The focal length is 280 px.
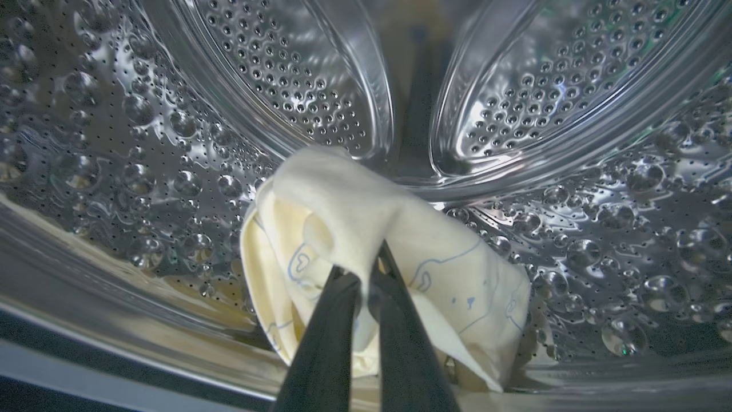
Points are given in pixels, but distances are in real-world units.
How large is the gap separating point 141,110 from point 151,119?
1.0 centimetres

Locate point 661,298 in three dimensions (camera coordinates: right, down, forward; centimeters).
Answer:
(22.6, 7.6, 20.5)

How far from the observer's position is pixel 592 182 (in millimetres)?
283

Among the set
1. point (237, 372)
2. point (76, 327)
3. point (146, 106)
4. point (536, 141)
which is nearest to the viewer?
point (76, 327)

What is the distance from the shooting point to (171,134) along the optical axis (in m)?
0.253

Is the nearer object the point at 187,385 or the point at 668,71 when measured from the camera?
the point at 187,385

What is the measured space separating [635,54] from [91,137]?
1.530ft

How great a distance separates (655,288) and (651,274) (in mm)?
11

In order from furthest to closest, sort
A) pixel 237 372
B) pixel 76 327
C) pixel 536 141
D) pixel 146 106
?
pixel 536 141, pixel 146 106, pixel 237 372, pixel 76 327

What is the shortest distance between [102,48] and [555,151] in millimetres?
446

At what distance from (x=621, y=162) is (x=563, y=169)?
55 millimetres

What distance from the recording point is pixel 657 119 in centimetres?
25.2

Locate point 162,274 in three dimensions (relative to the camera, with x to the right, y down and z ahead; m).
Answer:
(-0.159, 0.058, 0.212)

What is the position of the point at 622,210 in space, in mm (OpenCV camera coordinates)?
(232, 11, 250)

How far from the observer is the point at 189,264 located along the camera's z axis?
23.0cm

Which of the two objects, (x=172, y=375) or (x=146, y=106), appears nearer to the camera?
(x=172, y=375)

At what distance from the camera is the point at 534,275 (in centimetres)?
26.9

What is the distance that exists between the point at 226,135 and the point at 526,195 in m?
0.349

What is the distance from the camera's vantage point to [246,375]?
0.151 m

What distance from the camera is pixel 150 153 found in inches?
9.18

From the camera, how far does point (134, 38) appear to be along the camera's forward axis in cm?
22.7

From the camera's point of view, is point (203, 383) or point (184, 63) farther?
point (184, 63)

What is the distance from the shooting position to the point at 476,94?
30.4 centimetres
